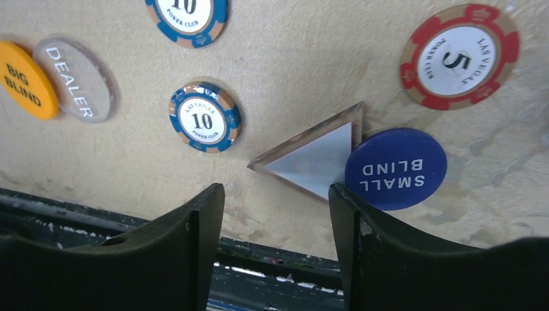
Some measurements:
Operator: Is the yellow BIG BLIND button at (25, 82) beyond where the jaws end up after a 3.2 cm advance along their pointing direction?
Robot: Yes.
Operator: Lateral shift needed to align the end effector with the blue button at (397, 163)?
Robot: 5.5 cm to the right.
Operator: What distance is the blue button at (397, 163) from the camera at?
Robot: 12.9 cm.
